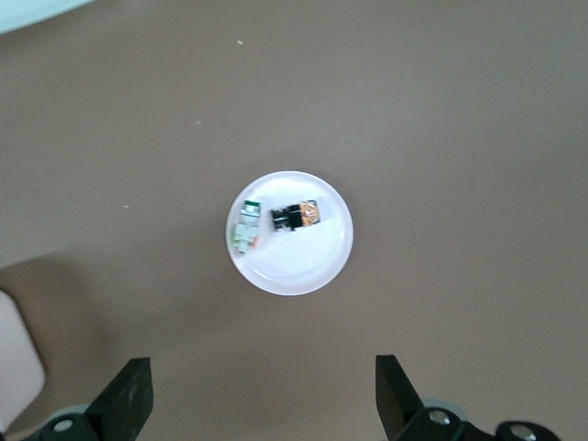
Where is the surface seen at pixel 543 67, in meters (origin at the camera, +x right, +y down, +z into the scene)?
(0.363, -0.223, 0.557)

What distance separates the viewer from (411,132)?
0.56m

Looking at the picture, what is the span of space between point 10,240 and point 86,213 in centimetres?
12.8

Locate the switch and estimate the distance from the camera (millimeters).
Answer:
(296, 216), 549 millimeters

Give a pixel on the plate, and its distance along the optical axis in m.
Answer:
(307, 269), 0.583 m

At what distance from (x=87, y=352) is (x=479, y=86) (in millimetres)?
727

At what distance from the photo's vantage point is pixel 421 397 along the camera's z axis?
60.7 cm

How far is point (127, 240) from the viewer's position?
1.893 feet

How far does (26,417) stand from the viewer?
60.5 cm

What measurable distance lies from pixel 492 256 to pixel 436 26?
1.152 feet

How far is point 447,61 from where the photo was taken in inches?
21.86

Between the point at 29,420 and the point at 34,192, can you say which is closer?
the point at 34,192

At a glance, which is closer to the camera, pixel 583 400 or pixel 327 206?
pixel 327 206

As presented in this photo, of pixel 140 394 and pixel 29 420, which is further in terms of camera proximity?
pixel 29 420

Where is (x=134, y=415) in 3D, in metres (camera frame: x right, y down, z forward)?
(-0.056, 0.068, 0.131)

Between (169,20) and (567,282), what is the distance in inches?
28.24

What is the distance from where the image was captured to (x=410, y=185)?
57.3 centimetres

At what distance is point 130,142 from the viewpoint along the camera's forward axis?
1.844 feet

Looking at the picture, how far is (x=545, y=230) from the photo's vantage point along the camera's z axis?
0.58 metres
